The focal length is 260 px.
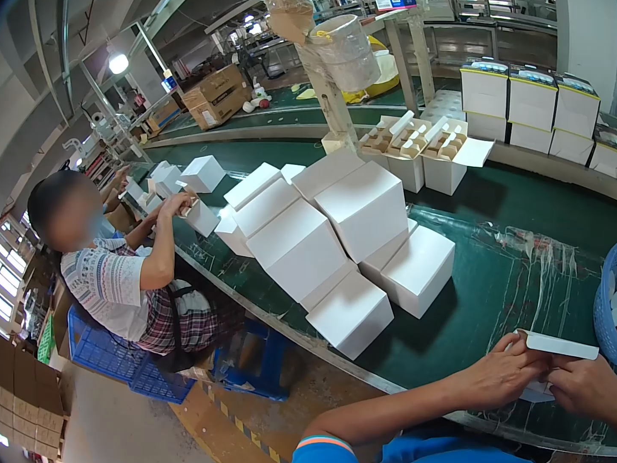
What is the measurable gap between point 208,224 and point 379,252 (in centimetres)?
68.6

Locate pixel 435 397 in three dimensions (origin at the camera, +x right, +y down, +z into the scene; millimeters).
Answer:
(149, 204, 243)

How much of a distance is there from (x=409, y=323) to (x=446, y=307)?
79mm

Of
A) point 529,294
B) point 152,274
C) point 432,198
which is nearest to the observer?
point 529,294

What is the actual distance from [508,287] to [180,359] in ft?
3.30

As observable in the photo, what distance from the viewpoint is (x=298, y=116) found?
50.45 inches

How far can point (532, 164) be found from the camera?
0.52 m

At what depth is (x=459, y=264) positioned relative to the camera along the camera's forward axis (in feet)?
1.57

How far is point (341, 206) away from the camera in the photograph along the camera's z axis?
38.5cm

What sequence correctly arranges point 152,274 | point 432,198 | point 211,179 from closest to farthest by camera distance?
point 152,274
point 432,198
point 211,179

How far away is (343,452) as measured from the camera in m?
0.23

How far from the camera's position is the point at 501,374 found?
0.714ft

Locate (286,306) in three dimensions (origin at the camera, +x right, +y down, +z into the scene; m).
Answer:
(-0.054, 0.175, 0.593)

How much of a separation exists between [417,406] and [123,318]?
29.40 inches

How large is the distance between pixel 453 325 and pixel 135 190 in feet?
6.14

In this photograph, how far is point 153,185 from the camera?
114.1 cm

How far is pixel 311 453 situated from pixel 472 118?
2.666 feet

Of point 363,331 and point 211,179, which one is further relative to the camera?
point 211,179

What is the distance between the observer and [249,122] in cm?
173.4

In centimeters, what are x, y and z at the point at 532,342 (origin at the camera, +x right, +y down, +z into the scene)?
(25.4, 12.9, 19.6)

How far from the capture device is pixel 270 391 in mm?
1115

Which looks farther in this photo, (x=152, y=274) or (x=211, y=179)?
(x=211, y=179)

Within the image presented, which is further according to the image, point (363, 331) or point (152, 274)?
point (152, 274)
